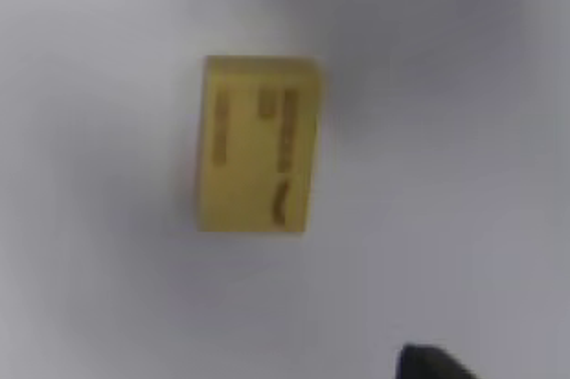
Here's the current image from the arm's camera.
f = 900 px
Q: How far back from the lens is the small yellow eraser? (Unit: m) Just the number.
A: 0.164
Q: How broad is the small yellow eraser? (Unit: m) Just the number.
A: 0.021
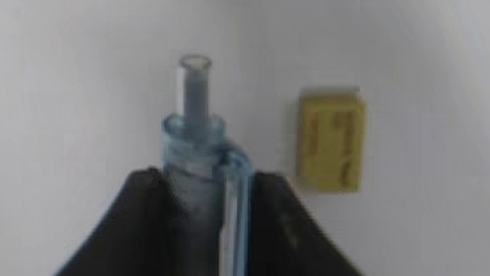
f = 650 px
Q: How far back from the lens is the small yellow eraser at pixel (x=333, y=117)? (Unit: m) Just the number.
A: 0.244
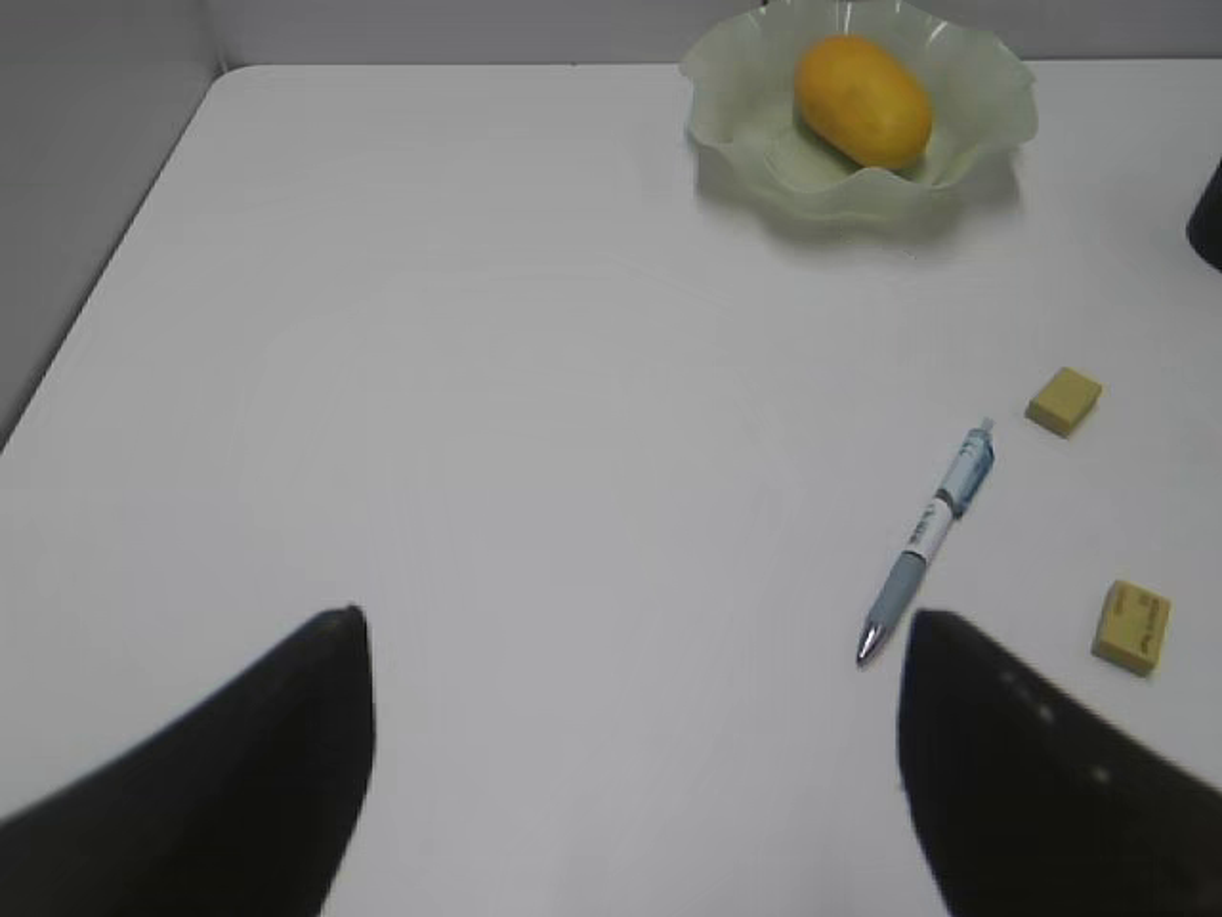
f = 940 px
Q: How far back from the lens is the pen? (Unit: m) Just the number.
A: 0.434
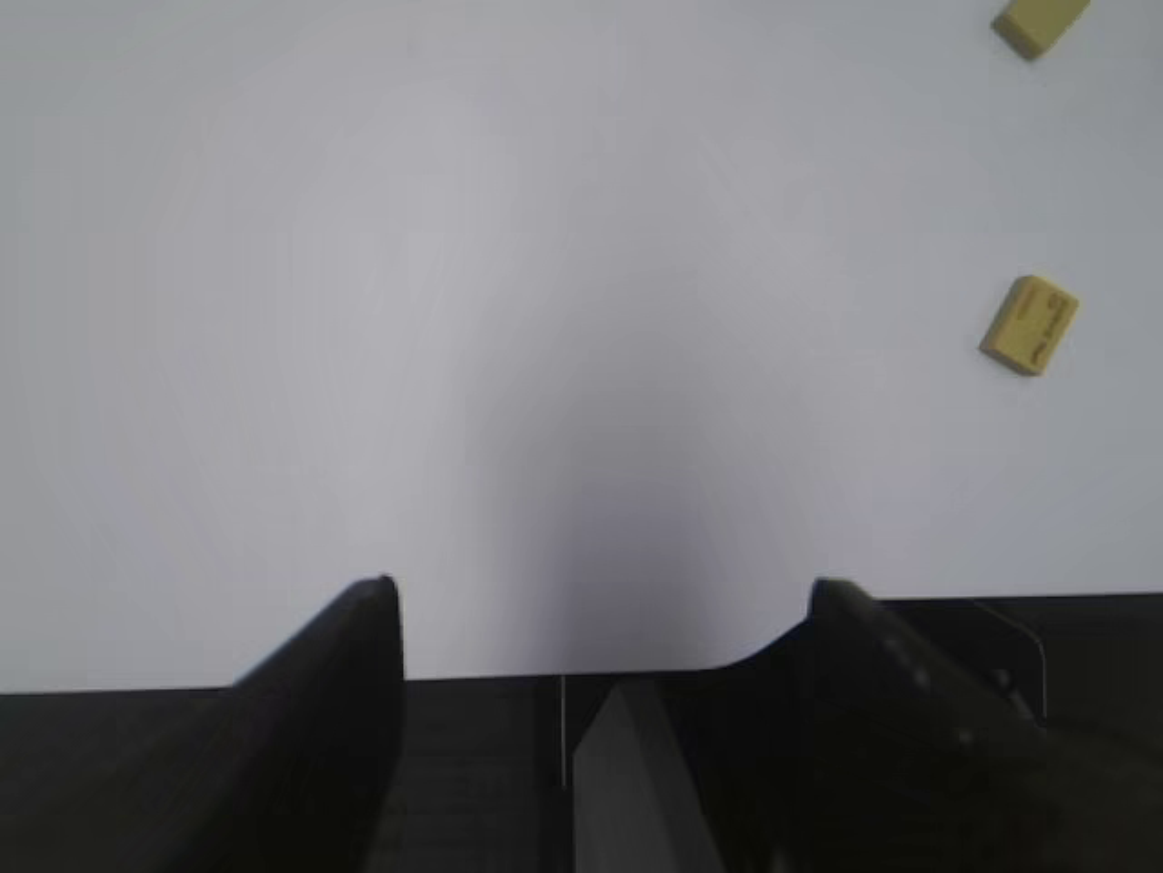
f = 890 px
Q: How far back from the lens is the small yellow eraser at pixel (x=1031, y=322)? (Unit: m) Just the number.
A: 0.327
